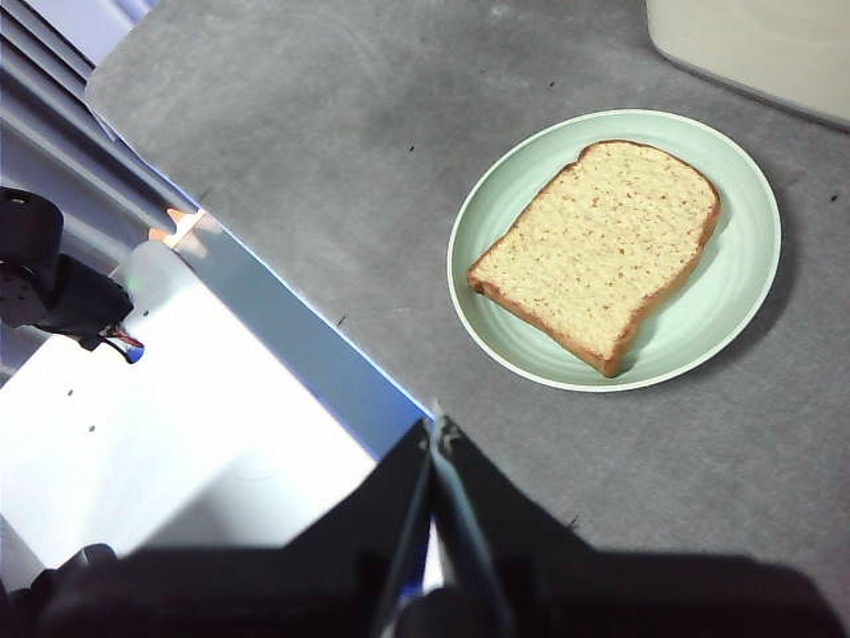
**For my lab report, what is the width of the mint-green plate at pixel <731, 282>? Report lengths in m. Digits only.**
0.195

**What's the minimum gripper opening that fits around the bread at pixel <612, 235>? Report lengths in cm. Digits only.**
11.1

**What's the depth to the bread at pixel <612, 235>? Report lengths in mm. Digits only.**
373

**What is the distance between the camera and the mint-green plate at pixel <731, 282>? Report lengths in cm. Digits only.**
35.1

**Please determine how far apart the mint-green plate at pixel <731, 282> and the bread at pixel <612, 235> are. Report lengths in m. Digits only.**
0.072

